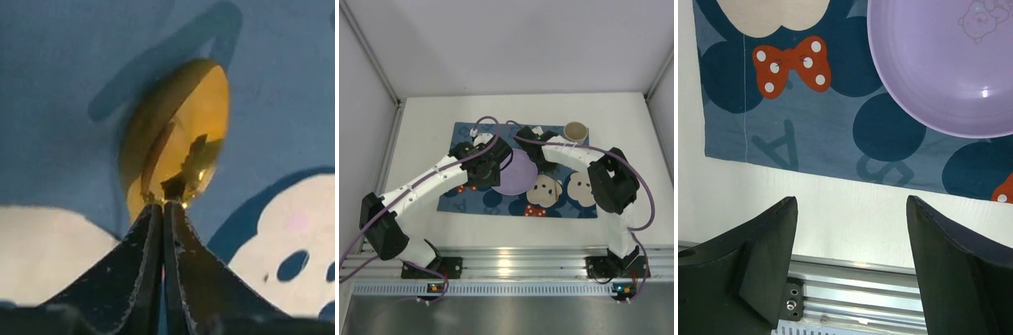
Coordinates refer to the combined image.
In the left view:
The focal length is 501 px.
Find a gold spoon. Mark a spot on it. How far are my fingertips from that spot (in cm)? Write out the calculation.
Where the fingertips would meet: at (161, 211), depth ≈ 14.9 cm
Gold spoon: at (177, 133), depth ≈ 15.7 cm
Forward = object depth − fingertip depth = 15.7 − 14.9 = 0.8 cm
Right of the fingertips ≈ 0.5 cm
Down from the fingertips ≈ -2.3 cm
Total distance = √(forward² + right² + down²) = √(0.8² + 0.5² + (-2.3)²) = 2.5 cm
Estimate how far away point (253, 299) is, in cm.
8.1
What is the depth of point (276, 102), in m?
0.19
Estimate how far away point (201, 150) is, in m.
0.17
